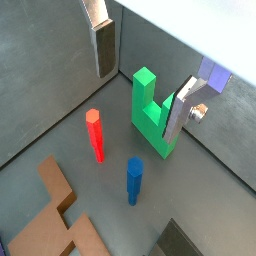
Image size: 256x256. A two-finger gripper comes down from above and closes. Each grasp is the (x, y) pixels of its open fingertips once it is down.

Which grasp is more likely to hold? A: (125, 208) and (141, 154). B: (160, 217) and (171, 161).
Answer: A

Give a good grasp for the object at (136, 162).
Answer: [[119, 176], [148, 182]]

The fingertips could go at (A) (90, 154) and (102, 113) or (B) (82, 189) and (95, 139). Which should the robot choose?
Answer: A

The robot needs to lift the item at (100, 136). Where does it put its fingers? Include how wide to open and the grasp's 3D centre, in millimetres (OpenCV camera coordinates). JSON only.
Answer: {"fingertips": [[82, 136], [107, 128]], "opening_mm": 42, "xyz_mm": [-49, 4, 261]}

